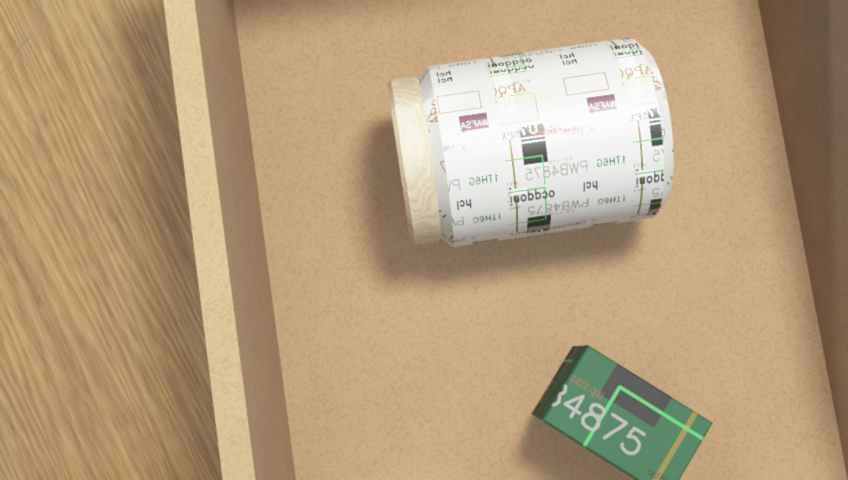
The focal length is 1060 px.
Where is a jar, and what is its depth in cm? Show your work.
Location: (533, 143)
Edges: (399, 162), (670, 123)
Span in pixels = sqrt((670 - 399)^2 + (162 - 123)^2) = 274 px
Actual span: about 12.1 cm
Depth = focal length * actual span / span in pixels = 1060 * 12.1 / 274 = 46.8 cm
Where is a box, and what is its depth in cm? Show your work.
Location: (621, 417)
Edges: (554, 376), (689, 460)
Span in pixels = sqrt((689 - 554)^2 + (460 - 376)^2) = 159 px
Actual span: about 7.4 cm
Depth = focal length * actual span / span in pixels = 1060 * 7.4 / 159 = 49.3 cm
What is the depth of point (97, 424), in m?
0.54
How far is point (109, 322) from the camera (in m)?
0.55
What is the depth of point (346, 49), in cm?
55.9
